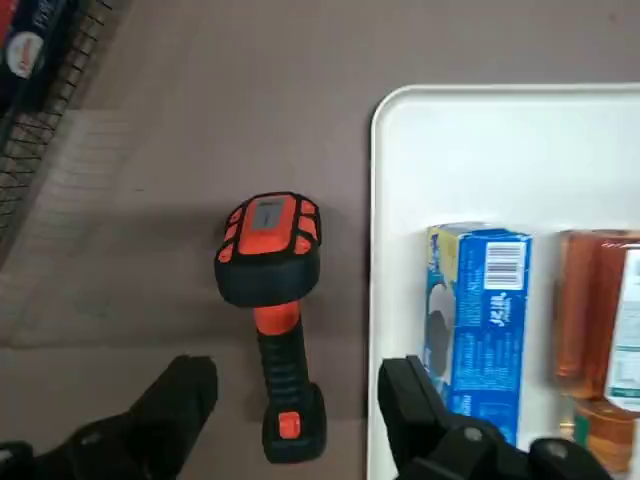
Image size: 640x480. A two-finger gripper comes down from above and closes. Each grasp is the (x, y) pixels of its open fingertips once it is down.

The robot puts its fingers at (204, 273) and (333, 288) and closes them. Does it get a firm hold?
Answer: Yes

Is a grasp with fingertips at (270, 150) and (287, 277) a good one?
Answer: No

